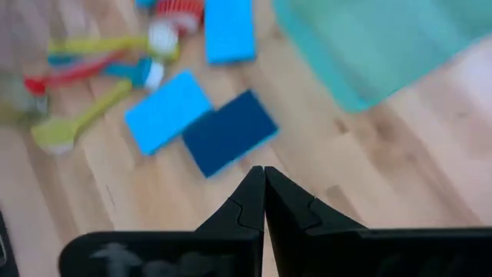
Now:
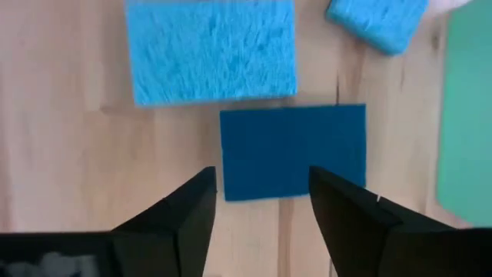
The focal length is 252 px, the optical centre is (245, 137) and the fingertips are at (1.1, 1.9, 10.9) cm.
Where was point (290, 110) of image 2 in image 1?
[214, 114]
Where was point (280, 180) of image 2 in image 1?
[230, 149]
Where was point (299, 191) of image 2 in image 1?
[243, 149]
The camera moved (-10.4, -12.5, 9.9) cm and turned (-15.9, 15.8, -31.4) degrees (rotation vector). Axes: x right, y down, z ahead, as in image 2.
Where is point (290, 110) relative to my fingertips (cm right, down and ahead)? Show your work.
Match in image 1: (214, 114)
Lens distortion: small
Without the rotation = (214, 114) rotated by (15.9, -15.8, 31.4) degrees = (177, 3)
Shift in x = 177 - 290 = -113 px
Pixels from centre = 177 - 245 = -68 px
Depth = (focal length * move right - pixels from centre * move ahead) / shift = (252 * (-10.4) - (-68) * 9.9) / (-113) = (-2620.8 - (-673.2)) / (-113) = -1947.6 / (-113) = 17.2 cm
Right of the camera = (x - centre x) * depth / focal length = (290 - 245) * 17.2 / 252 = 3.1 cm
Down from the camera = (y - centre y) * depth / focal length = (110 - 137) * 17.2 / 252 = -1.8 cm
From the fingertips = (right, down, depth) - fingertips = (3.1, -1.8, 17.2) - (1.1, 1.9, 10.9) = (2.0, -3.7, 6.3) cm
If I closed now, would that point be between the fingertips? no
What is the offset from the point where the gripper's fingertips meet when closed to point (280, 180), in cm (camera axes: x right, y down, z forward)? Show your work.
Match in image 1: (230, 149)
Lens distortion: small
Without the rotation = (230, 149) rotated by (15.9, -15.8, 31.4) degrees = (174, 49)
Shift in y = 49 - 180 = -131 px
Pixels from centre = 49 - 137 = -88 px
Depth = (focal length * move down - pixels from centre * move ahead) / shift = (252 * (-12.5) - (-88) * 9.9) / (-131) = (-3150 - (-871.2)) / (-131) = -2278.8 / (-131) = 17.4 cm
Right of the camera = (x - centre x) * depth / focal length = (280 - 245) * 17.4 / 252 = 2.4 cm
Down from the camera = (y - centre y) * depth / focal length = (180 - 137) * 17.4 / 252 = 3.0 cm
From the fingertips = (right, down, depth) - fingertips = (2.4, 3.0, 17.4) - (1.1, 1.9, 10.9) = (1.3, 1.1, 6.5) cm
If I closed now, would that point be between the fingertips? no
